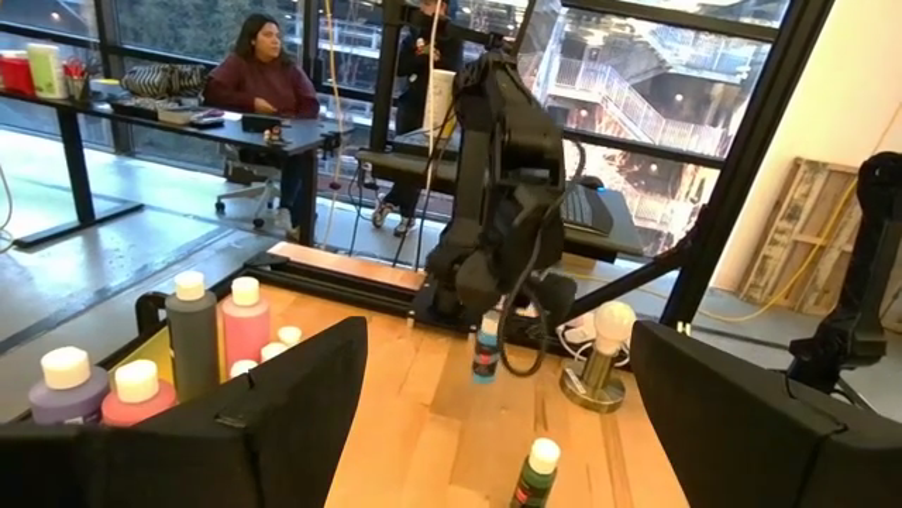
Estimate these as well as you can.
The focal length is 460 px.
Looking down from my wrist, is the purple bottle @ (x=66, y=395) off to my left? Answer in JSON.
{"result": true}
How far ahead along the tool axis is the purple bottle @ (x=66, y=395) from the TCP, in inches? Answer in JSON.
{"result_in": 7.8}
